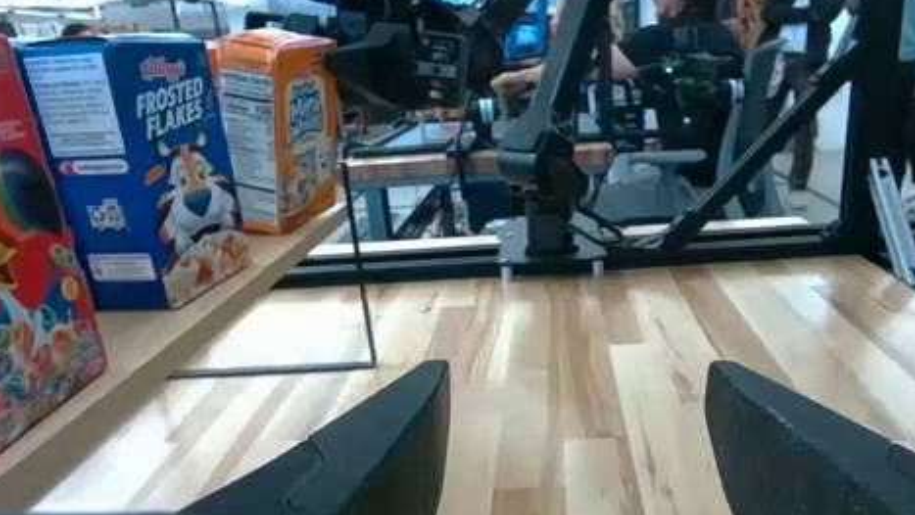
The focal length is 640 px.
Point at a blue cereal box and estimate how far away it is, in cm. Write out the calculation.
Pixel: (122, 91)
Opposite edges: (108, 38), (171, 305)
Span in pixels = √((171 - 108)² + (305 - 38)²) = 274 px
Physical span ≈ 11.8 cm
Distance = focal length × physical span / span in pixels = 640 × 11.8 / 274 = 27.6 cm
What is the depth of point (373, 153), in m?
1.941
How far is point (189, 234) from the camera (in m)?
0.307
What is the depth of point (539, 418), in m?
0.461
